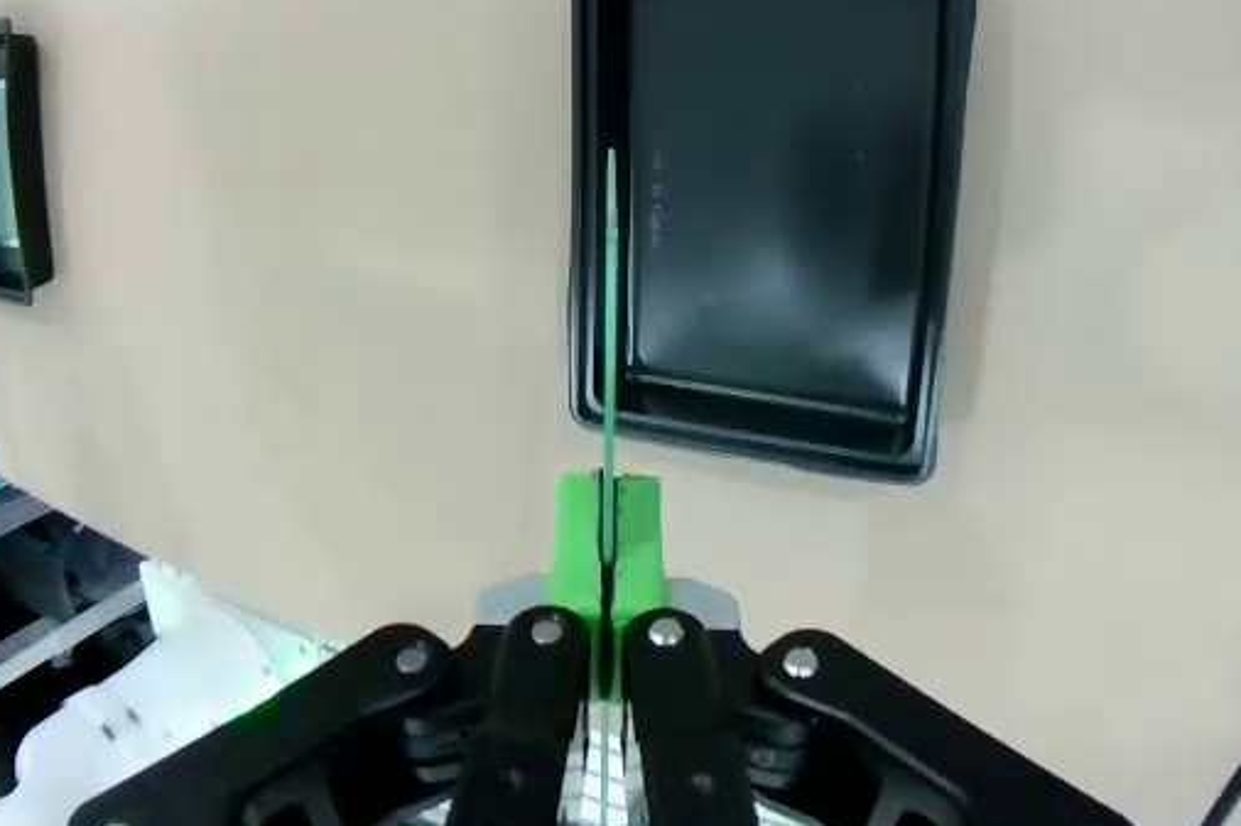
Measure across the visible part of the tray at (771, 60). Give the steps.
True size ≈ 13.3 cm
Opposite edges: (574, 191), (954, 196)
Size in the image = √((954 - 574)² + (196 - 191)²) = 380 px
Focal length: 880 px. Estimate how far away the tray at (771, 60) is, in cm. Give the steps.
Distance = focal length · true size / size in the image = 880 · 13.3 / 380 = 30.8 cm
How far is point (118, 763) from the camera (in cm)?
55.6
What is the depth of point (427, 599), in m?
0.433
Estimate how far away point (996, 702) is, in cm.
32.0
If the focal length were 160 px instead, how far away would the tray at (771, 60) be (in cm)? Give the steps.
Distance = focal length · true size / size in the image = 160 · 13.3 / 380 = 5.6 cm
